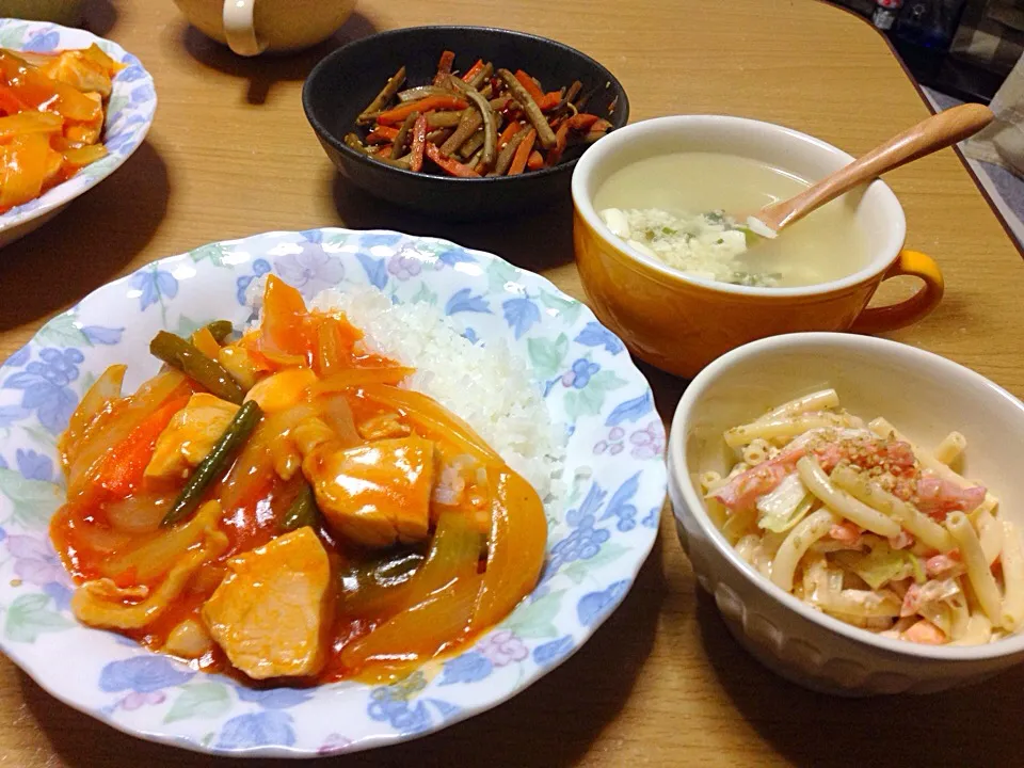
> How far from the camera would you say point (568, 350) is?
39.8 centimeters.
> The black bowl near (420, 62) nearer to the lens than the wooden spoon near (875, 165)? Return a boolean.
False
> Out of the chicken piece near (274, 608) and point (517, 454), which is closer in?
The chicken piece near (274, 608).
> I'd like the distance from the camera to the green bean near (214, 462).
35.1 centimeters.
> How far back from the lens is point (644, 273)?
38.1 centimeters.
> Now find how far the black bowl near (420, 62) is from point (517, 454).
26.6 centimeters.
